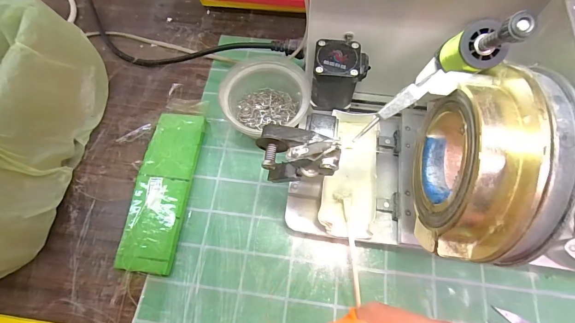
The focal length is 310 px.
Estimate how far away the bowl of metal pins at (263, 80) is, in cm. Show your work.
Edges: (218, 96), (310, 96)
Actual size ≈ 10.9 cm
Size in pixels = 310 − 218 = 92 px
Distance from the camera = focal length × actual size ÷ size in pixels = 310 × 10.9 ÷ 92 = 36.7 cm
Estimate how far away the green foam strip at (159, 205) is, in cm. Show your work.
Edges: (181, 114), (140, 272)
Actual size ≈ 18.2 cm
Size in pixels = √((181 − 140)² + (272 − 114)²) = 163 px
Distance from the camera = focal length × actual size ÷ size in pixels = 310 × 18.2 ÷ 163 = 34.6 cm
